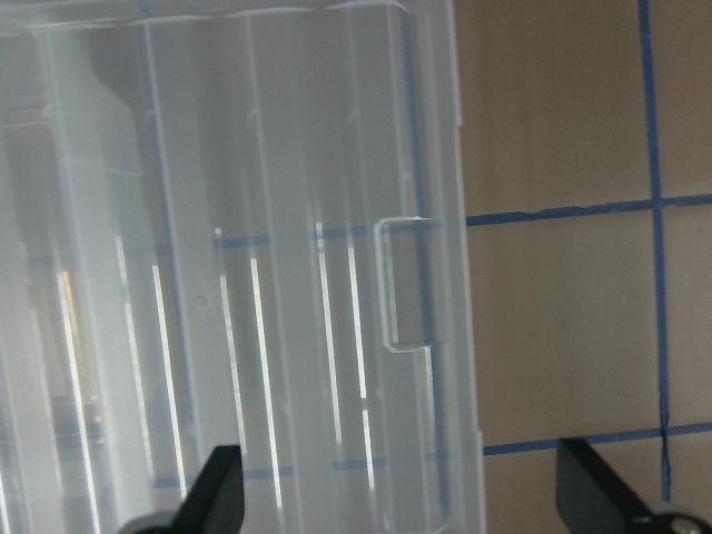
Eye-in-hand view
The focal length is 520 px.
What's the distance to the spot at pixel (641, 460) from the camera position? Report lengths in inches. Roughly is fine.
21 inches

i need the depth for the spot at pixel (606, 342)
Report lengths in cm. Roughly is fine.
53 centimeters

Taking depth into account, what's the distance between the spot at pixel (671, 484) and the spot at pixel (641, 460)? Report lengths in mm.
45 millimeters

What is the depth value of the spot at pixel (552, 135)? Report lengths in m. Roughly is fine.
0.50 meters

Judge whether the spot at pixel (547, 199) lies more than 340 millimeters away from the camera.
Yes

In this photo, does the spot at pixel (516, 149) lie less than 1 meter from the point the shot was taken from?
Yes

